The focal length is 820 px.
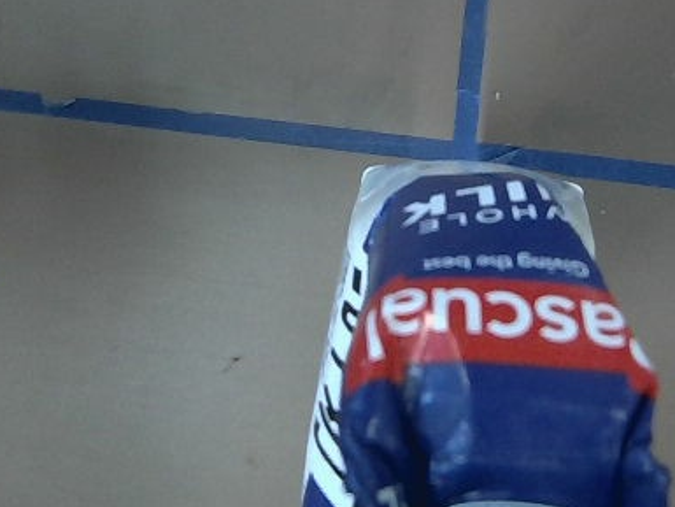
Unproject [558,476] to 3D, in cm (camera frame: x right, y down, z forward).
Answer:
(3.1, 3.1, 11.4)

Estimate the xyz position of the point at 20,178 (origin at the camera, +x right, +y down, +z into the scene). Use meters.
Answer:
(-0.147, -0.035, 0.389)

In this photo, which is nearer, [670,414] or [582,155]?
[582,155]

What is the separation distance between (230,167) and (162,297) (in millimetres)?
72

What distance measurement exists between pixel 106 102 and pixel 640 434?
1.014 feet

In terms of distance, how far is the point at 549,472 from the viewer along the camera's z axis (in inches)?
4.46

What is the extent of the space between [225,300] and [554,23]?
0.193 meters

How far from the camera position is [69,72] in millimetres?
371

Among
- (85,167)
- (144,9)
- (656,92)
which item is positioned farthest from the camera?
(85,167)

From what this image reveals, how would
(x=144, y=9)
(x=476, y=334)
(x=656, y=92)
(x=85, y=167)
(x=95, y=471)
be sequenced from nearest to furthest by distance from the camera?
(x=476, y=334) < (x=656, y=92) < (x=144, y=9) < (x=85, y=167) < (x=95, y=471)

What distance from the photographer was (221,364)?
1.301 ft

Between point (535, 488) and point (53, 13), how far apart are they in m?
0.326

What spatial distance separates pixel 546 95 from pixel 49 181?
22.8cm

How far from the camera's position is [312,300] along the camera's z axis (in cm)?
38.0

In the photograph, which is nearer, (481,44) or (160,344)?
(481,44)

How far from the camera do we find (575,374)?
4.62 inches

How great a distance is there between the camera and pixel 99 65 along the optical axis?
0.368 metres

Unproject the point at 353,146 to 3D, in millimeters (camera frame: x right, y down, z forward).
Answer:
(7, -47, 357)

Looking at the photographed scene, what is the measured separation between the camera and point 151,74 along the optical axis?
1.196 ft

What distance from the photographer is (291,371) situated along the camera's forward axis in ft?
1.284

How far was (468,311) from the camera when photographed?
0.410 ft

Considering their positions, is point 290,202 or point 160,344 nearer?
point 290,202

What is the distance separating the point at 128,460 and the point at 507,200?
315 mm
